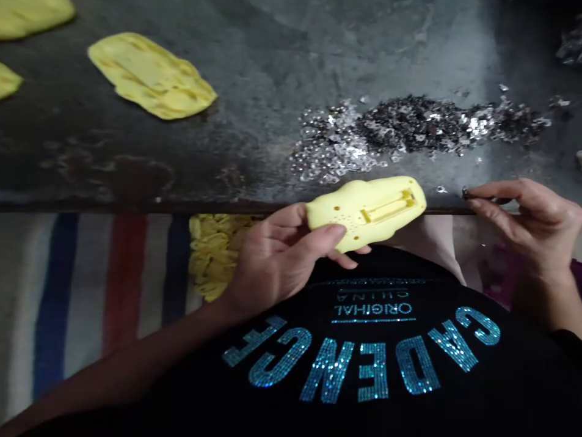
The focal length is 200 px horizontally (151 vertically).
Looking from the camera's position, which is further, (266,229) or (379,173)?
(379,173)

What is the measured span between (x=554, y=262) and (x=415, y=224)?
19.7 cm

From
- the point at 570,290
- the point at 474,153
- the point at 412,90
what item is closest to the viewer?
the point at 570,290

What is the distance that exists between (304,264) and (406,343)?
105 millimetres

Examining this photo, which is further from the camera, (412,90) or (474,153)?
(412,90)

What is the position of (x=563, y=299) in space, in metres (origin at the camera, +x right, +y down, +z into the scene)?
(0.242, 0.108, 0.098)

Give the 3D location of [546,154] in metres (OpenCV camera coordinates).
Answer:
(0.320, -0.120, 0.145)

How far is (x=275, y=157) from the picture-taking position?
262mm

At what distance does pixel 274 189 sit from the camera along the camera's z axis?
261mm

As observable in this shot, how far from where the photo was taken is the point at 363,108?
0.229 meters

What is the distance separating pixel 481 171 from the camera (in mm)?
177

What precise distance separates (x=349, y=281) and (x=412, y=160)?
20.1 centimetres

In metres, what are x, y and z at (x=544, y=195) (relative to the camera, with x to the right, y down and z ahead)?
(0.171, -0.023, 0.080)

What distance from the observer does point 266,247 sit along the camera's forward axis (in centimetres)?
17.7

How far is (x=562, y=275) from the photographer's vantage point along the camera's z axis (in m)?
0.092

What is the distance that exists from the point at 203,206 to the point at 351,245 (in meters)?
0.182

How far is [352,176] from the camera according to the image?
0.759 feet

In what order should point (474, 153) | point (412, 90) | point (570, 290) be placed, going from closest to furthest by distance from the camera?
point (570, 290) → point (474, 153) → point (412, 90)

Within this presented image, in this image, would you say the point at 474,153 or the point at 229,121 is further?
the point at 229,121

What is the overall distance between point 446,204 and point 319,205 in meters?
0.161

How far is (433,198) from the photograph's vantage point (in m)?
0.199

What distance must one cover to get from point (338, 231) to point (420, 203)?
94mm

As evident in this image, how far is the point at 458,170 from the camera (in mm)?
188
